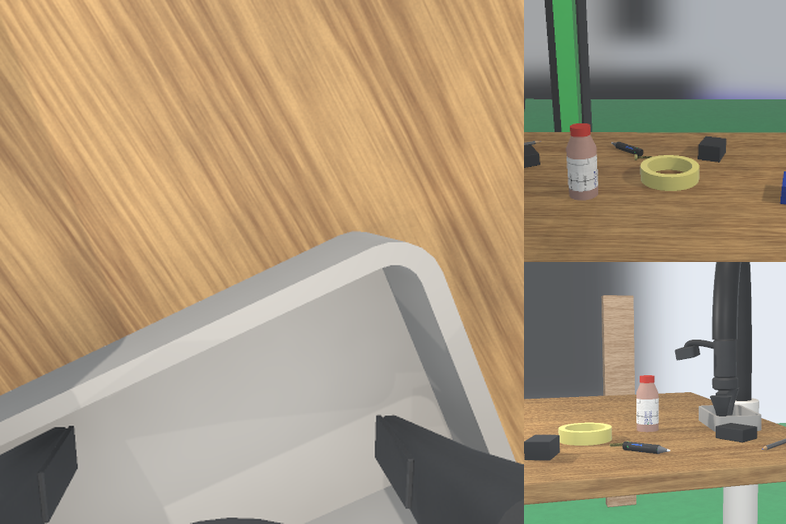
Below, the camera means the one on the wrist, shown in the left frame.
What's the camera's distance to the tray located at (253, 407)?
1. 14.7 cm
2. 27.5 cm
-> 1.
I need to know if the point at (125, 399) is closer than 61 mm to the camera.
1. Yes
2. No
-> 2.
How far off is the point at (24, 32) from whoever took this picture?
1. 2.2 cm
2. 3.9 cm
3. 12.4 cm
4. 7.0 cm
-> 3.
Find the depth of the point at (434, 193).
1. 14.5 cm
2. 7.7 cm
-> 1.
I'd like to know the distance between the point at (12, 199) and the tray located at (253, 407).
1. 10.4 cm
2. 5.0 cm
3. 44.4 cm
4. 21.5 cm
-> 1.
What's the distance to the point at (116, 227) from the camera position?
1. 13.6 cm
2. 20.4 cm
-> 1.
